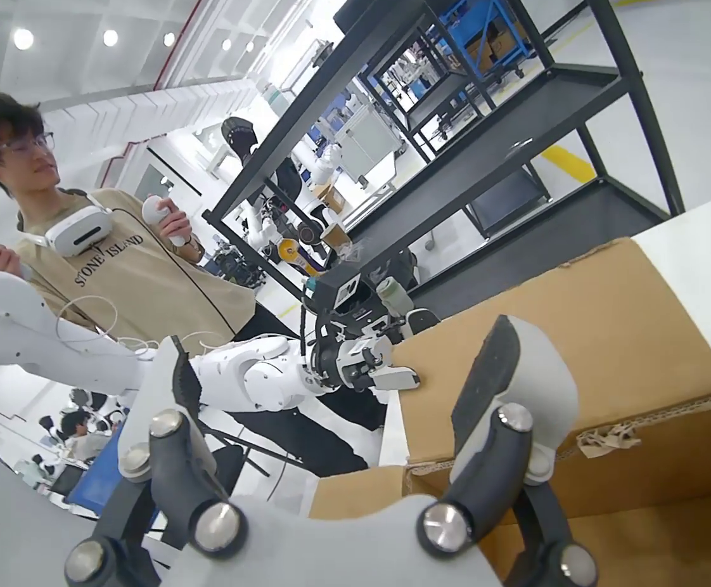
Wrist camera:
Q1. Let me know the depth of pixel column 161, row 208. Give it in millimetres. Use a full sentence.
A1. The camera sees pixel column 161, row 208 at a depth of 787 millimetres.

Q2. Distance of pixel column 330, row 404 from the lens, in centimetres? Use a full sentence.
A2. Looking through the camera, pixel column 330, row 404 is about 110.6 centimetres away.

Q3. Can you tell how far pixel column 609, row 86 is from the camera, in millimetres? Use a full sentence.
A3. Pixel column 609, row 86 sits 463 millimetres from the camera.

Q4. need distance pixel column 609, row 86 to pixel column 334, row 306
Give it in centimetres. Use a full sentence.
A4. The vector from pixel column 609, row 86 to pixel column 334, row 306 has a length of 56.0 centimetres.

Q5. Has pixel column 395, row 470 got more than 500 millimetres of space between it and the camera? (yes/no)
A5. No.

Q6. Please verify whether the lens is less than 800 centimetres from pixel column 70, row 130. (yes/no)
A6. Yes.

